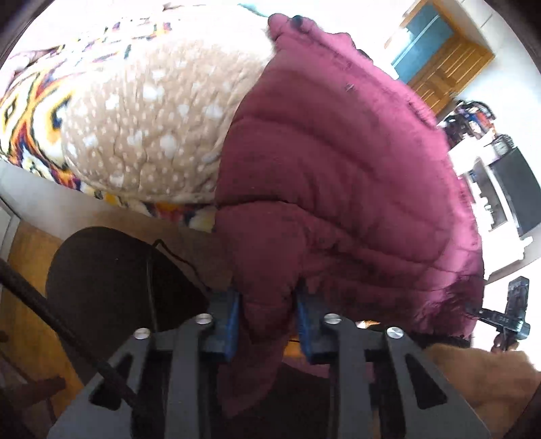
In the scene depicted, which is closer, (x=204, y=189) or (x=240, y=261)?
(x=240, y=261)

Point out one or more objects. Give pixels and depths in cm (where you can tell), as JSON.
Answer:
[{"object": "black round seat", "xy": [112, 280]}, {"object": "maroon quilted jacket", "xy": [338, 176]}, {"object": "spotted beige blanket", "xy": [152, 128], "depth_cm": 11.1}]

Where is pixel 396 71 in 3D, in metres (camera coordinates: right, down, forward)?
(2.090, -2.533, 2.223)

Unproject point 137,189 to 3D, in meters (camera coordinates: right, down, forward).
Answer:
(-0.093, -0.025, 0.124)

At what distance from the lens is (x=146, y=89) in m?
0.111

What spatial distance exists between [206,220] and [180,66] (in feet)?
0.495

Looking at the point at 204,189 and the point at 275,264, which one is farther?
the point at 204,189

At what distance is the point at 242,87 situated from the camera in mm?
152

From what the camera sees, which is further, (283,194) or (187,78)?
(187,78)

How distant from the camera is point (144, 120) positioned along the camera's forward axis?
108 mm

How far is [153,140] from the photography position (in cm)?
11.3

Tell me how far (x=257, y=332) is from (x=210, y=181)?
101mm

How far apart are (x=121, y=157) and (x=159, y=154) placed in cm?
2.9

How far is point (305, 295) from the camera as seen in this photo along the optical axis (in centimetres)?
9.6

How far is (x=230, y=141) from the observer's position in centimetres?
11.2

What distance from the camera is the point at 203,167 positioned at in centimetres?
13.0

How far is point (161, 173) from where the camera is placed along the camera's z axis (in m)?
0.123

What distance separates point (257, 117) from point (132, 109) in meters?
0.090
